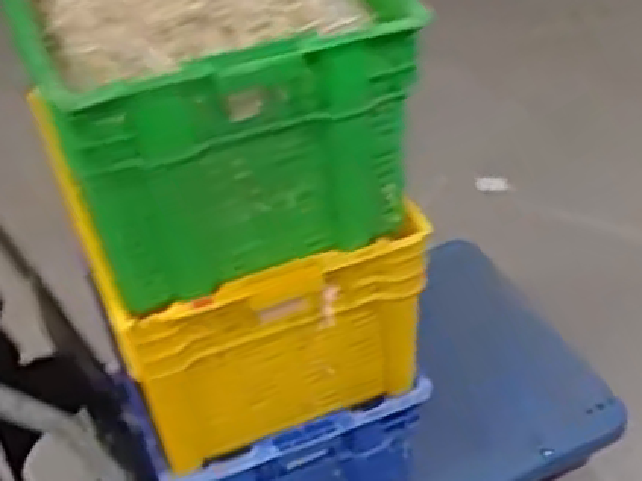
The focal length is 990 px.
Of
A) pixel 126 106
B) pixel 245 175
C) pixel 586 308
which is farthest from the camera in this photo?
pixel 586 308

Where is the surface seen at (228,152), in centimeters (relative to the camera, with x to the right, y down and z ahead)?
(-9.7, -9.3, 106.1)

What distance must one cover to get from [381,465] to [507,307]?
0.564 meters

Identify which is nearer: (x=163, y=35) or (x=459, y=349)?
(x=163, y=35)

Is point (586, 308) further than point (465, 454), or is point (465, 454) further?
point (586, 308)

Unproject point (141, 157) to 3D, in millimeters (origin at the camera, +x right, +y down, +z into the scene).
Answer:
(-181, -85, 1029)

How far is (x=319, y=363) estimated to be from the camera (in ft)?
4.604

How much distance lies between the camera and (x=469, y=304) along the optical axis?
6.648ft

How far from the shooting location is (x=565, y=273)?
2499 mm

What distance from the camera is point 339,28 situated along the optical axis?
1072 mm

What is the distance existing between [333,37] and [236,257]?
0.299m

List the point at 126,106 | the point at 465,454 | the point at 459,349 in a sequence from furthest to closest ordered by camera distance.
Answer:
1. the point at 459,349
2. the point at 465,454
3. the point at 126,106

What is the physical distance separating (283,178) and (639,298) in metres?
1.540

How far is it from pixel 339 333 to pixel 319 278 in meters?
0.158

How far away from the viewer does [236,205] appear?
113.0 centimetres

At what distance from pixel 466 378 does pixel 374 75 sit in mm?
959

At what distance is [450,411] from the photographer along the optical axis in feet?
6.069

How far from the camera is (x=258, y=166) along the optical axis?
3.590ft

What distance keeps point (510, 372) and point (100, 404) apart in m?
0.802

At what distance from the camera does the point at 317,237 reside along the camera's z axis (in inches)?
48.03

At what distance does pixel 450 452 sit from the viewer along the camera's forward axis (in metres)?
1.782

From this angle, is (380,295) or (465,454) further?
(465,454)

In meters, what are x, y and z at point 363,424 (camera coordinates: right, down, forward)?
(0.062, 0.265, 1.424)
